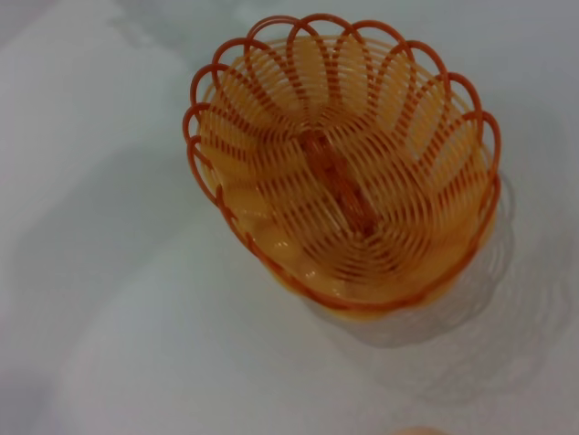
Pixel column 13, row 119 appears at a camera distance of 15.5 in.
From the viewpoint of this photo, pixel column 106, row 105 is 15.2 in away.
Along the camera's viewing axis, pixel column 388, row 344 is 10.3 in out.
